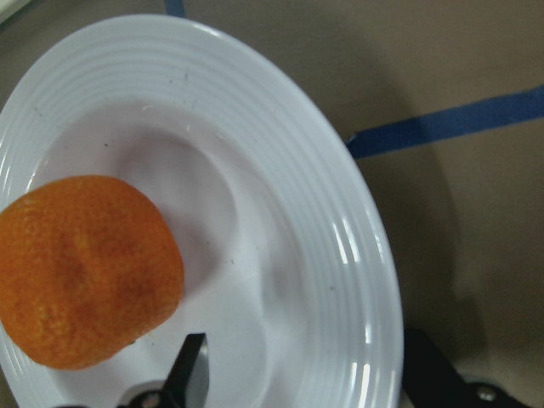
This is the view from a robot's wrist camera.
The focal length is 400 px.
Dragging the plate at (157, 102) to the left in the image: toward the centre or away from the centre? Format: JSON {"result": "away from the centre"}
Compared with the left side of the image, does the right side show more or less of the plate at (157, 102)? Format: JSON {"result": "less"}
